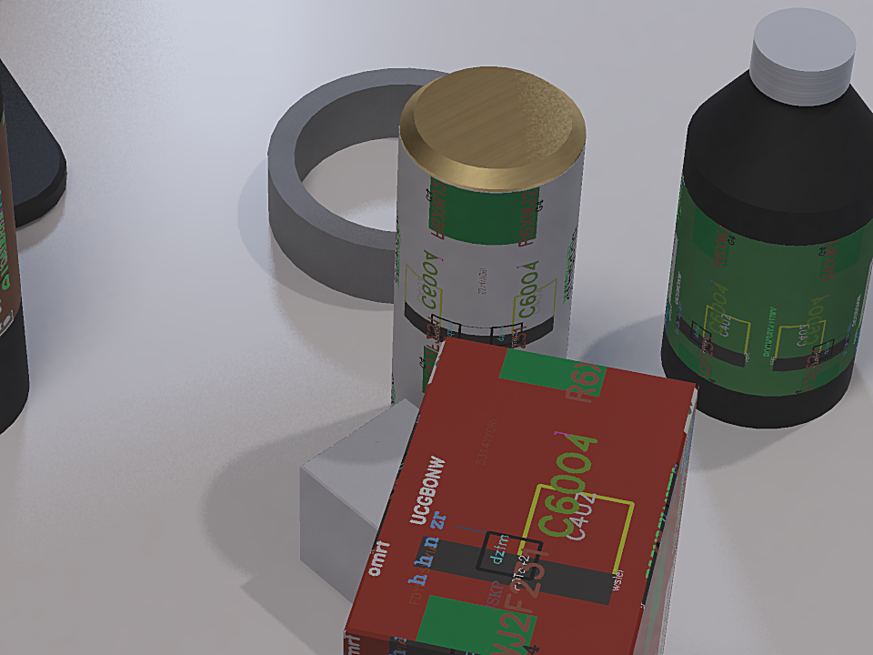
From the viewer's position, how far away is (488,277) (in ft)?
2.714

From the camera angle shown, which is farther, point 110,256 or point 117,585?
point 110,256

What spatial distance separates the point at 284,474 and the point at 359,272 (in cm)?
8.4

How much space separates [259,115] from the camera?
3.362 ft

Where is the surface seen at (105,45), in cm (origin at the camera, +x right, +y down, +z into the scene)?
(-12.0, -10.2, 105.1)

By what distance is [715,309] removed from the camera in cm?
89.5

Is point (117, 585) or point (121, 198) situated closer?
point (117, 585)

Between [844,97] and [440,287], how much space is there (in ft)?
0.441

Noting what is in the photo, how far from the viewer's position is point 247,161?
1007 millimetres

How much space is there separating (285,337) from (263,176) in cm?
8.0

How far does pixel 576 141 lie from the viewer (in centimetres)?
81.7

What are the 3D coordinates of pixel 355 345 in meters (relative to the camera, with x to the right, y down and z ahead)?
(-0.026, 0.006, 0.944)

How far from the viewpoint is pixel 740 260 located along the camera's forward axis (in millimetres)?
876

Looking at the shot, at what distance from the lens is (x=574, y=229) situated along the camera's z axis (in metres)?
0.837

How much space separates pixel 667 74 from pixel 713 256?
0.180 meters

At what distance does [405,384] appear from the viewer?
875 millimetres

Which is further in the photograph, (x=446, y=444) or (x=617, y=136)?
(x=617, y=136)
